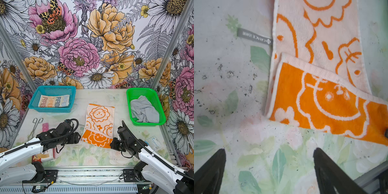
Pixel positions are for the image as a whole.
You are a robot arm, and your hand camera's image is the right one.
What's the z-distance of the orange towel at (320, 100) from the camera? Answer: 22.6 cm.
Please report the distance between the lens and the grey tag at (255, 37). Answer: 16.6 cm.
Between the spot at (216, 101) and the spot at (310, 162), which is further from where the shot was taken? Answer: The spot at (310, 162).
Give the depth of the spot at (197, 140) relative to the camera. Answer: 12.5 cm.
Camera-to-spot at (202, 7) range? Answer: 12.7 cm.
between the spot at (356, 71) and the spot at (272, 169) which is further from camera Answer: The spot at (356, 71).
